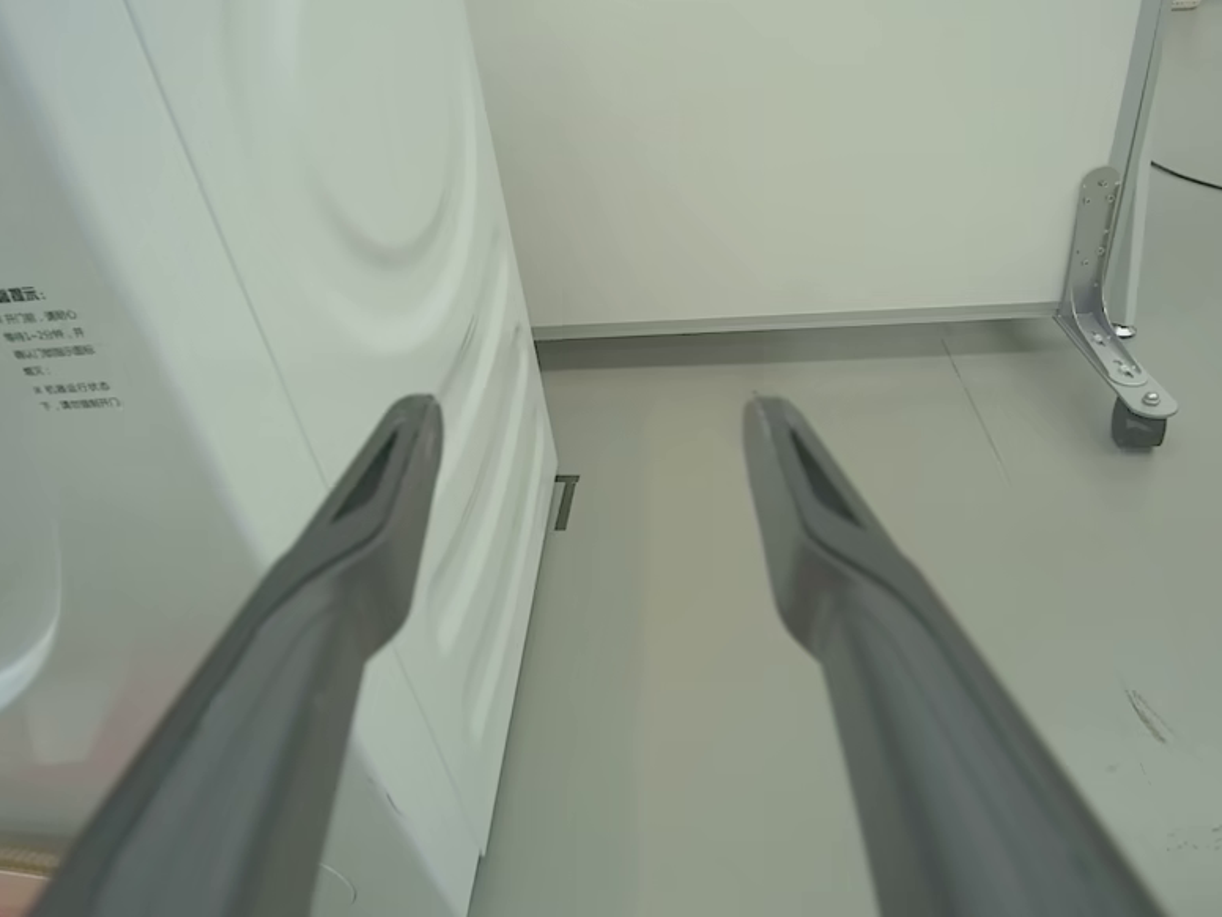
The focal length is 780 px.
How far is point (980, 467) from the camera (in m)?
0.787
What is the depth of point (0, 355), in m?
0.243
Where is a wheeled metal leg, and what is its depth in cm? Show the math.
Position in the image: (1147, 407)
Edge pixels: (1077, 203), (1138, 448)
Span in the image = sqrt((1138 - 1077)**2 + (448 - 203)**2) = 252 px
Actual span ~ 26.3 cm
Distance from the camera = focal length * actual span / span in the image = 780 * 26.3 / 252 = 81.4 cm
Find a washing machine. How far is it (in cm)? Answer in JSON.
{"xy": [33, 241], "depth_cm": 22.0}
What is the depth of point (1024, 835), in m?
0.053
